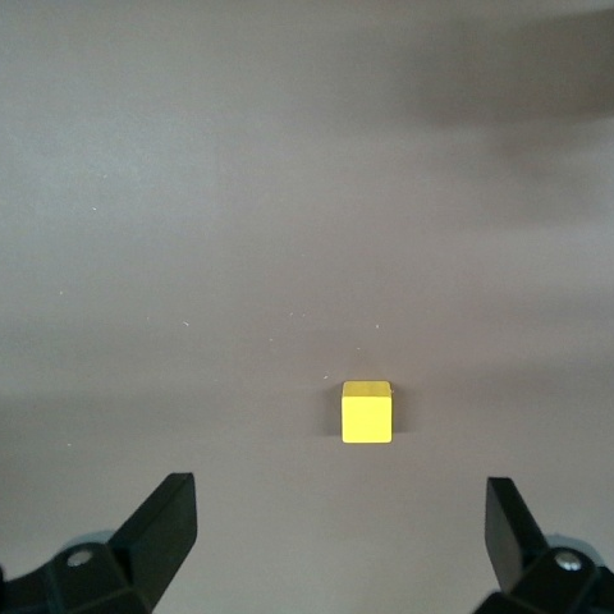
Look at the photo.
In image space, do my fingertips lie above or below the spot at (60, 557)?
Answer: above
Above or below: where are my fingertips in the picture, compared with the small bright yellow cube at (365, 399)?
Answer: below
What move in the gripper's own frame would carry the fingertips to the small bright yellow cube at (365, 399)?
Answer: right: 0.1cm, down: 6.7cm and forward: 32.0cm
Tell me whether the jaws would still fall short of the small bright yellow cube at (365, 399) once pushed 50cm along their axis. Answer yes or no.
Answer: no
